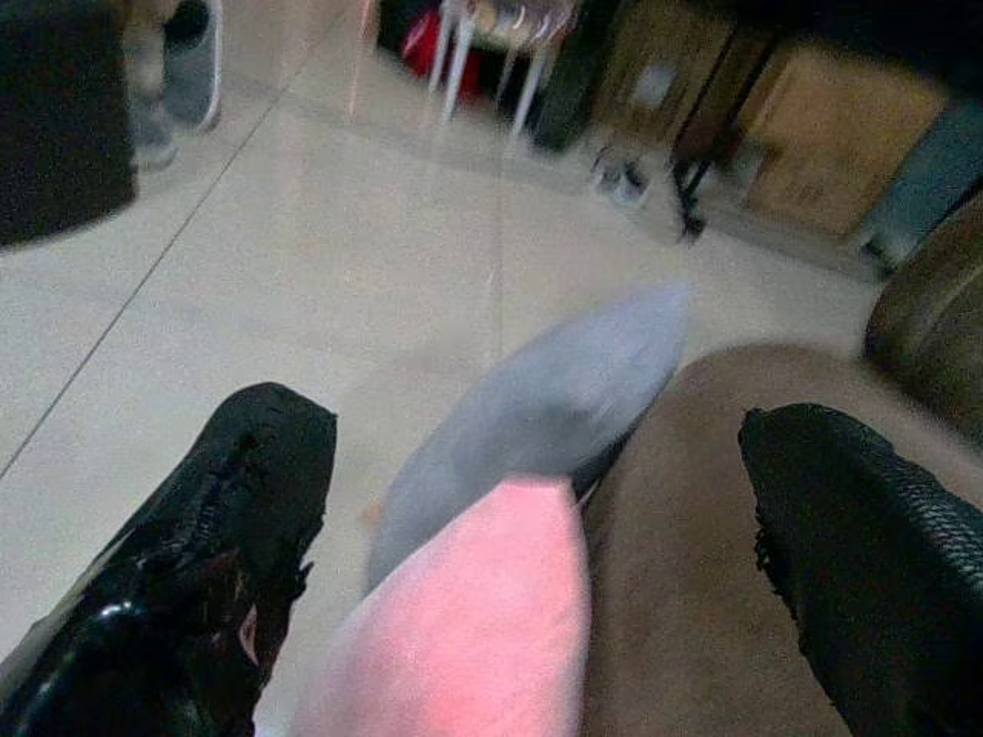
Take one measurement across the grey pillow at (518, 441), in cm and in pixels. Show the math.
Physical size ≈ 40.8 cm
Endpoints: (370, 548), (685, 323)
Size in the image = √((685 − 370)² + (548 − 323)²) = 387 px
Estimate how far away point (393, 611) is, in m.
0.395
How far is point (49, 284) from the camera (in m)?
0.938
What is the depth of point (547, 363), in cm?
50.8
